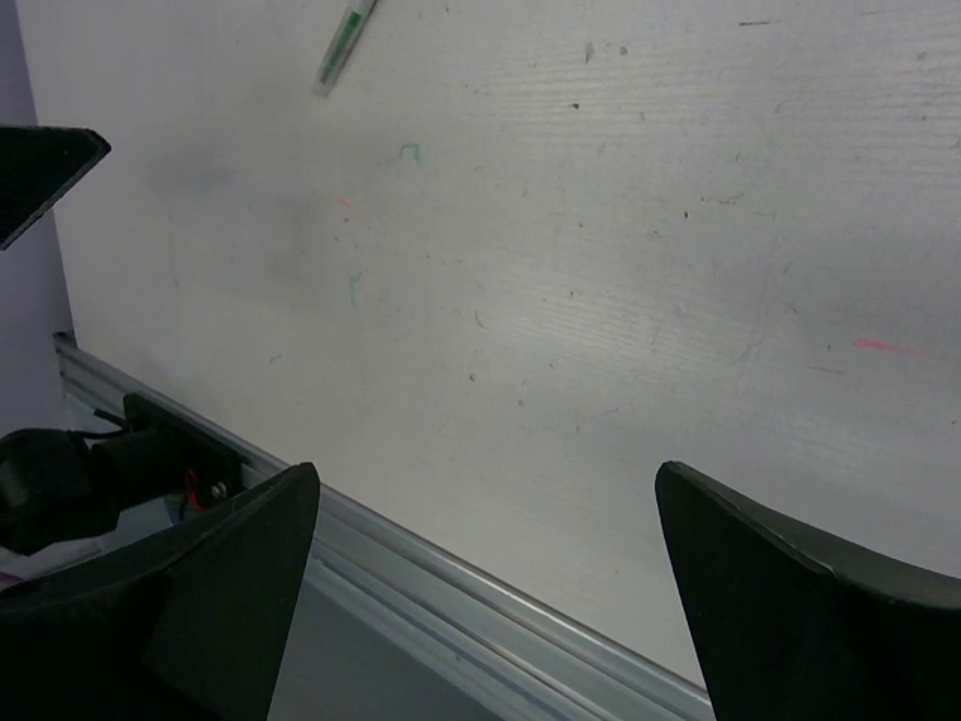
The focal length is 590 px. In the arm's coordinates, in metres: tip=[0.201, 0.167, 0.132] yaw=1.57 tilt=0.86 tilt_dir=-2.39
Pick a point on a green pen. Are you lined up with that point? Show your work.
Green pen: pixel (328, 75)
Spot straight below the gripper: (676, 346)
Offset right in the image: about -0.208 m
Offset up in the image: about 0.124 m
Image right, in the arm's axes = (cos(yaw), sin(yaw)) = (cos(1.57), sin(1.57)) = (0.001, 1.000)
Image up, in the arm's axes = (-sin(yaw), cos(yaw)) = (-1.000, 0.001)
Move = offset right * image right + offset up * image up = -0.208 * (0.001, 1.000) + 0.124 * (-1.000, 0.001) = (-0.124, -0.208) m
Goal = tip + move = (0.201, 0.167) + (-0.124, -0.208) = (0.077, -0.041) m
Length of the move = sqrt((-0.124)^2 + (-0.208)^2) = 0.242 m
Lined up (within 0.02 m)? 0.242 >= 0.02, so no
